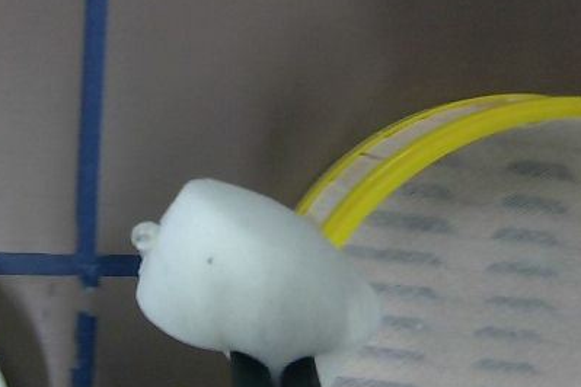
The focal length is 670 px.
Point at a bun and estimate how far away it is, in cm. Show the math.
Location: (251, 284)
Edges: (228, 353), (282, 205)
Size in pixels = √((282 - 228)² + (353 - 205)²) = 158 px
True size ≈ 4.3 cm
Distance from the camera = focal length × true size / size in pixels = 670 × 4.3 / 158 = 18.2 cm
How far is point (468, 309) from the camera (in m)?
0.290
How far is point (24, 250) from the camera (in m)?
0.307
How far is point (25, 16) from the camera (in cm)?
30.4
